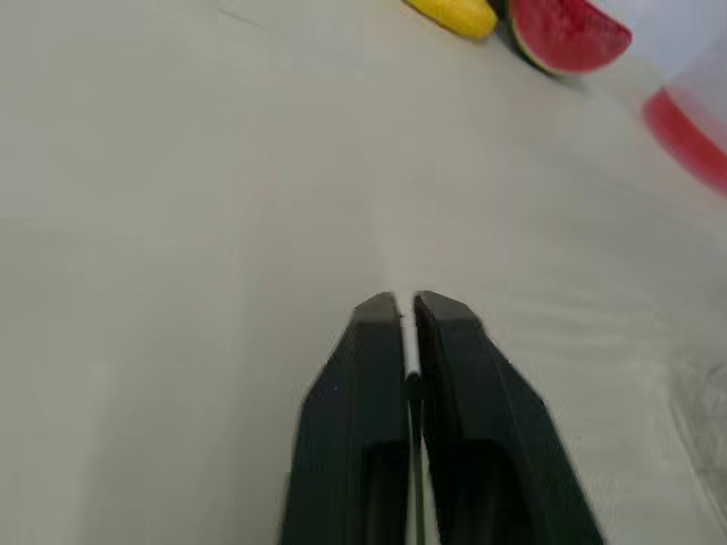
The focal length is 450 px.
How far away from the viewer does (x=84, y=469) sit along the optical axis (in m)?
0.093

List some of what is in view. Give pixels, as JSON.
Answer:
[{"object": "thin green stem", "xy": [419, 510]}]

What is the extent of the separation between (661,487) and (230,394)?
0.567 ft

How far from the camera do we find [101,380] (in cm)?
10.4

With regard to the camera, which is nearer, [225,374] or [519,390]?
[519,390]

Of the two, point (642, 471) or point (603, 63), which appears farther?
point (603, 63)

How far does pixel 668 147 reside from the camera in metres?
0.499

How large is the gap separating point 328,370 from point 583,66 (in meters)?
0.484

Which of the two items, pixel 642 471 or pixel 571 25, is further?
pixel 571 25

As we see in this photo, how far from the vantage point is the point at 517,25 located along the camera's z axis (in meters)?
0.412

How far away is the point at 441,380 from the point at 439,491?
17 millimetres

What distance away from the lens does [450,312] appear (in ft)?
0.266

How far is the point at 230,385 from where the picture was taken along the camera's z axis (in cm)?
11.6

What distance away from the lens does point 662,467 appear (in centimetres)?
18.2

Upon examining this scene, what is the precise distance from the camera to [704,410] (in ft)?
0.732

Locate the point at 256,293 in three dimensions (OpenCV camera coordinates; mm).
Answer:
(-33, 6, 135)

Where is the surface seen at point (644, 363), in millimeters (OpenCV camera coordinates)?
(137, 45, 217)

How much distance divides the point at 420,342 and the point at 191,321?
0.227 ft
